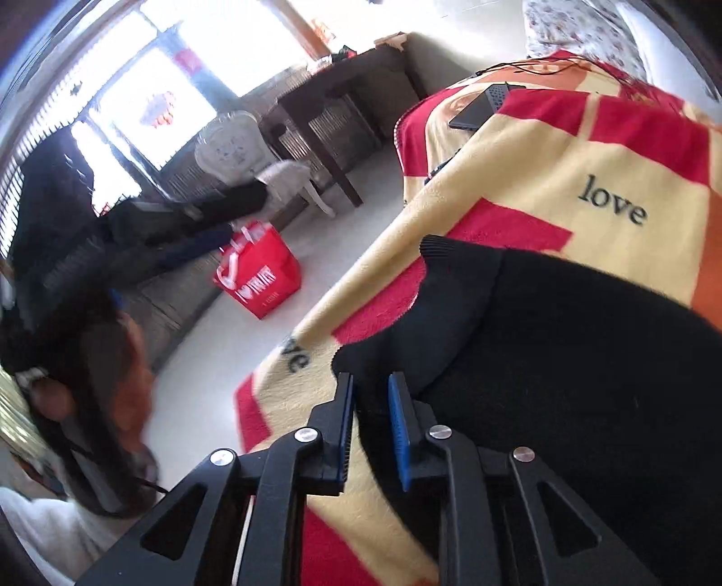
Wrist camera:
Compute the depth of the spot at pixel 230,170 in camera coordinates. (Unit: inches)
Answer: About 57.6 inches.
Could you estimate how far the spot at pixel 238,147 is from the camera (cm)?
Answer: About 140.3 centimeters.
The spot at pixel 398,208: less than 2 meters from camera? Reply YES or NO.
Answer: YES.
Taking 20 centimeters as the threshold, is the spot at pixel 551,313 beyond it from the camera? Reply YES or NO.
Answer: NO.
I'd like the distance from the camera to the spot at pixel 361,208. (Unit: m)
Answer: About 1.497 meters.
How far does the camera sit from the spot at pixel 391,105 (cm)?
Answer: About 161.4 centimeters.
